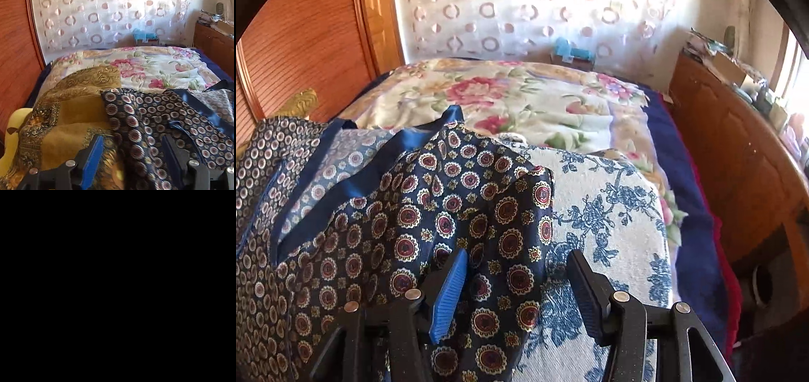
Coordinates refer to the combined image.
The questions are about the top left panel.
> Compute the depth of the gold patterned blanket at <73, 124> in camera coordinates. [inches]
6.3 in or so.
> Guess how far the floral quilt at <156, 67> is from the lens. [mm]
I'd estimate 926 mm.
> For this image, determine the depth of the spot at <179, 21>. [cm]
Around 159.6 cm.
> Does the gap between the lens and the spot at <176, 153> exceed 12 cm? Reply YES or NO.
NO
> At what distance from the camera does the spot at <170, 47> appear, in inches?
Roughly 46.9 in from the viewpoint.
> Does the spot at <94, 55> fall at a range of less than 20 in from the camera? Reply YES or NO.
NO
